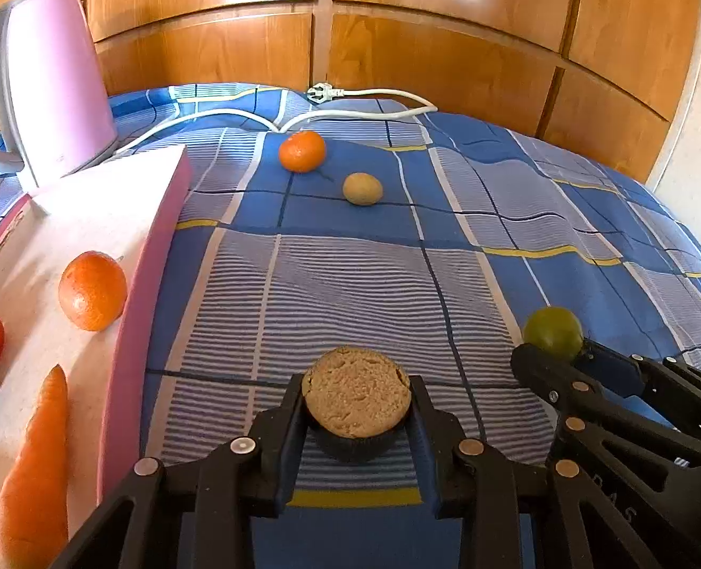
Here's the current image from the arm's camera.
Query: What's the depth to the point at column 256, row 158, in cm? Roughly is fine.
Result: ~28 cm
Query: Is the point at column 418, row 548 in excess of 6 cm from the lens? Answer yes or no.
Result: Yes
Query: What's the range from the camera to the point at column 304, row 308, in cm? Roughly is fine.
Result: ~16 cm
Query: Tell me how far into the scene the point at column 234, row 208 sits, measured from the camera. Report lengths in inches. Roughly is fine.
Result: ~9 in
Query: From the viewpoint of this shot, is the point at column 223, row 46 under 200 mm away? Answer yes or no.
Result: No
